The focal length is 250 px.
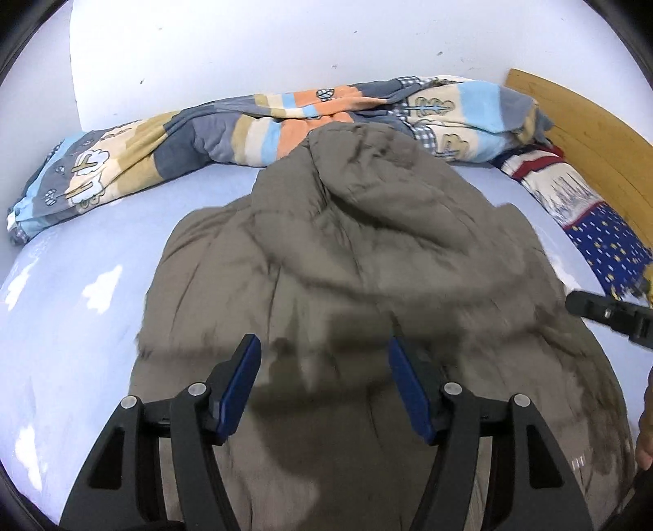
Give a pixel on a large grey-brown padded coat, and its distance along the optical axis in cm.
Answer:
(367, 262), 17.9 cm

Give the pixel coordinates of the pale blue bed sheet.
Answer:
(82, 327)

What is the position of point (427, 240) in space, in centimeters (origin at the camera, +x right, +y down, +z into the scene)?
(8.1, -2.6, 18.7)

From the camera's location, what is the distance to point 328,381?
0.503 ft

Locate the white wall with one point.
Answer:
[286,49]

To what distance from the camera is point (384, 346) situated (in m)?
0.165

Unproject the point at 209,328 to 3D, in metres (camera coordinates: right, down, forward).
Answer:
(-0.077, 0.037, 0.152)

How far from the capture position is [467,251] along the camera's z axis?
0.180 m

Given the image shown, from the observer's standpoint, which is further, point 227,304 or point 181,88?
point 181,88

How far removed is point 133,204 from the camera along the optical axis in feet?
1.293

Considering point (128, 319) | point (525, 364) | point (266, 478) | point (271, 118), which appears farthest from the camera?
point (271, 118)

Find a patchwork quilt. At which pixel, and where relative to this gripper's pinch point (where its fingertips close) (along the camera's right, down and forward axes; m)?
[253, 131], offset (-0.139, -0.311, 0.291)

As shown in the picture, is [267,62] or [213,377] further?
[267,62]

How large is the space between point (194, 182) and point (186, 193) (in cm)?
4.4

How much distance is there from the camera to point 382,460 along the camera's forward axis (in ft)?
0.422

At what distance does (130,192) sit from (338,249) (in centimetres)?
52.8

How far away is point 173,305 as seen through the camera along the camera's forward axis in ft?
0.544

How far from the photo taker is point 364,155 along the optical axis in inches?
7.91

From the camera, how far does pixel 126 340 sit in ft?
0.673

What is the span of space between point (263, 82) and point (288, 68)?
105 mm

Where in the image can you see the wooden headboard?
(592, 135)

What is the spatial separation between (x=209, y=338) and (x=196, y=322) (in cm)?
1.5
